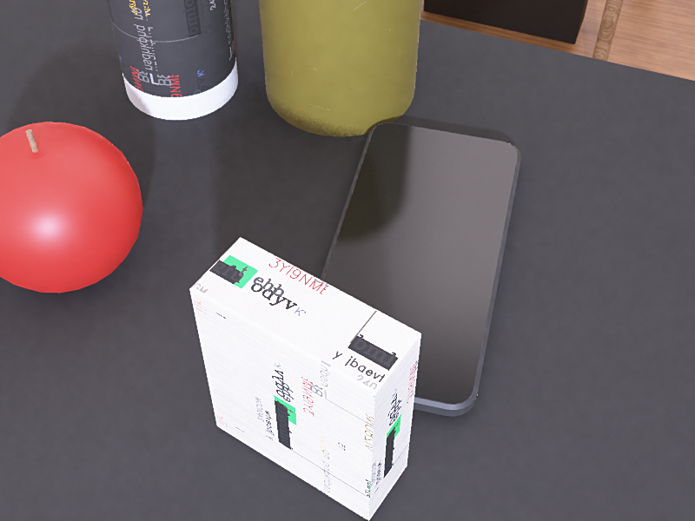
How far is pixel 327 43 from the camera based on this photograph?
1.464 feet

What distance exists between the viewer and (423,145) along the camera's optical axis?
47.5cm

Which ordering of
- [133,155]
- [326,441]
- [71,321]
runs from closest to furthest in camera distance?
[326,441] → [71,321] → [133,155]

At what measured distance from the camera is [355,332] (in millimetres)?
303

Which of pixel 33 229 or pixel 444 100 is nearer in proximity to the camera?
pixel 33 229

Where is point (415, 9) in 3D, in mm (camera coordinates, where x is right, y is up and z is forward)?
(32, 119, 458)

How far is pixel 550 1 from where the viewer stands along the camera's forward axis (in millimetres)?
1819

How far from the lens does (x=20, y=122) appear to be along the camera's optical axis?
1.629 feet

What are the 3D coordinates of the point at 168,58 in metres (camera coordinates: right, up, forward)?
(-0.087, 0.098, 0.468)

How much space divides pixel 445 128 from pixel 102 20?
8.27 inches

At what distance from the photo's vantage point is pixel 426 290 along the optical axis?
41.8 centimetres

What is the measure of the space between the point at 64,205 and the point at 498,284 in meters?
0.19

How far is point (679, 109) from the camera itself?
50.5 cm

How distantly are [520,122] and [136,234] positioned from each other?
0.21 meters

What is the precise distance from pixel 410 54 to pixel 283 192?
93 millimetres

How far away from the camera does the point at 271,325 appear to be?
0.30m

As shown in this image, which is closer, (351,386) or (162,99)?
(351,386)

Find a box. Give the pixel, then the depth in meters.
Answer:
(307,374), 0.307 meters
